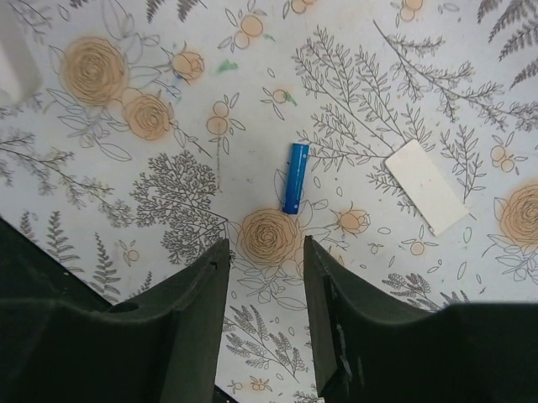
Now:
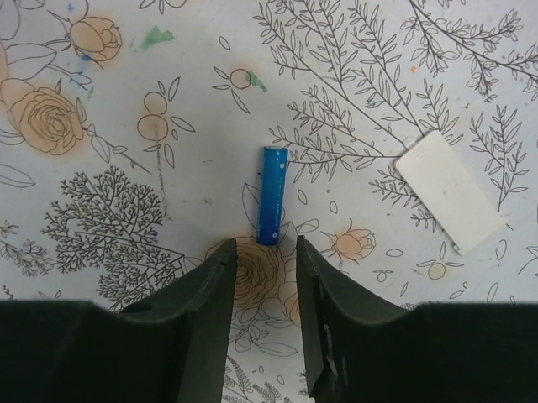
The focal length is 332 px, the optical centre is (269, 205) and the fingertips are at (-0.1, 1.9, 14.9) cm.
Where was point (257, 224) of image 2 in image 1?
[283, 199]
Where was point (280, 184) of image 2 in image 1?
[302, 170]
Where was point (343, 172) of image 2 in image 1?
[347, 166]
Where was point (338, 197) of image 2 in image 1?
[343, 184]
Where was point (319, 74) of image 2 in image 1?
[333, 96]
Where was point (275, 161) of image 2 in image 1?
[299, 154]
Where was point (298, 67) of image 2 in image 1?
[319, 91]
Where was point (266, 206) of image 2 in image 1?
[291, 186]
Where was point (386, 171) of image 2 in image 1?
[378, 167]
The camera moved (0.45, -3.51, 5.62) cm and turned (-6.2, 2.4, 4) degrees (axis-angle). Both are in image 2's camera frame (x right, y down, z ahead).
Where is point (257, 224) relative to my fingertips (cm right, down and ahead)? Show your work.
Match in image 1: (283, 199)
Lens distortion: small
With the camera's turn undone = (283, 199) rotated by (6.2, -2.4, -4) degrees = (267, 162)
Shift in y = 162 - 224 = -62 px
Pixels from centre = 162 - 205 = -43 px
Depth = (focal length * move down - pixels from centre * move ahead) / shift = (332 * (-3.51) - (-43) * 5.62) / (-62) = (-1165.32 - (-241.66)) / (-62) = -923.66 / (-62) = 14.9 cm
Right of the camera = (x - centre x) * depth / focal length = (257 - 269) * 14.9 / 332 = -0.5 cm
Down from the camera = (y - centre y) * depth / focal length = (224 - 205) * 14.9 / 332 = 0.9 cm
Offset = (right, down, depth) - fingertips = (-0.5, 0.9, 14.9) - (-0.1, 1.9, 14.9) = (-0.4, -1.0, 0.0) cm
If I closed now, would that point be between the fingertips? maybe
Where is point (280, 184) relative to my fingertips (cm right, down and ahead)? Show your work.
Match in image 1: (302, 170)
Lens distortion: small
With the camera's turn undone = (302, 170) rotated by (6.2, -2.4, -4) degrees = (285, 132)
Shift in y = 132 - 184 = -52 px
Pixels from centre = 132 - 205 = -73 px
Depth = (focal length * move down - pixels from centre * move ahead) / shift = (332 * (-3.51) - (-73) * 5.62) / (-52) = (-1165.32 - (-410.26)) / (-52) = -755.06 / (-52) = 14.5 cm
Right of the camera = (x - centre x) * depth / focal length = (280 - 269) * 14.5 / 332 = 0.5 cm
Down from the camera = (y - centre y) * depth / focal length = (184 - 205) * 14.5 / 332 = -0.9 cm
Offset = (right, down, depth) - fingertips = (0.5, -0.9, 14.5) - (-0.1, 1.9, 14.9) = (0.6, -2.8, -0.4) cm
If I closed now, would that point be between the fingertips? no
